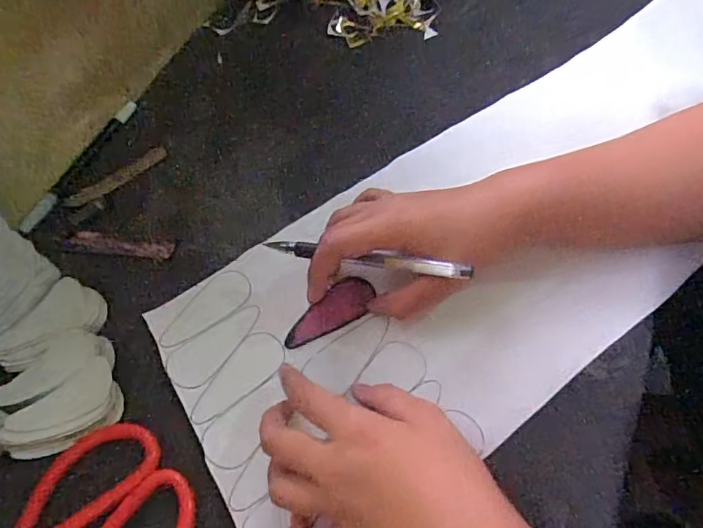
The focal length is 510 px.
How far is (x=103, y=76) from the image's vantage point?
43.1 cm

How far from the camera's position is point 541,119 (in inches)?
17.48

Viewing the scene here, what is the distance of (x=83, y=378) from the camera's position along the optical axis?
0.33m

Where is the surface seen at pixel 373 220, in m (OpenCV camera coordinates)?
(0.014, -0.027, 0.314)

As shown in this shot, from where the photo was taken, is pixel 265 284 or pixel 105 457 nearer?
pixel 105 457

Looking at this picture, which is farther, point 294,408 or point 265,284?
point 265,284

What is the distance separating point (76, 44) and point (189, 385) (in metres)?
0.28

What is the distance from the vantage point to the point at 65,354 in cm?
34.4

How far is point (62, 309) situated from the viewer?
0.36 metres

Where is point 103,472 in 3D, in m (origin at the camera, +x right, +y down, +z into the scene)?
(-0.149, 0.125, 0.308)

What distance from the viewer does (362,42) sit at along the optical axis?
49.3cm

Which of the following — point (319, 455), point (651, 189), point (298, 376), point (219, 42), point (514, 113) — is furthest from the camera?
point (219, 42)

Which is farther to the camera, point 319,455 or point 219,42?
point 219,42

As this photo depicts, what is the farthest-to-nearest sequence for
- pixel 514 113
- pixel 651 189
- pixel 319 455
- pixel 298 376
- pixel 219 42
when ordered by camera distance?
pixel 219 42, pixel 514 113, pixel 651 189, pixel 298 376, pixel 319 455

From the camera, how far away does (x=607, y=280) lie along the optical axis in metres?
0.35

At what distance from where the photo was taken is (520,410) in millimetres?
311

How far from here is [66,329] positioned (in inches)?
13.94

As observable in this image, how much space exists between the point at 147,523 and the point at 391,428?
15.0cm

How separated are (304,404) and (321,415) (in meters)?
0.01

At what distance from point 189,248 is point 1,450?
17.1cm

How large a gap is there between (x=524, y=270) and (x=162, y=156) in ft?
1.02

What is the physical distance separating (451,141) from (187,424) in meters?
0.30

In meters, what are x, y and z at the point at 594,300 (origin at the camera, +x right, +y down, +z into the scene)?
(0.163, 0.024, 0.344)
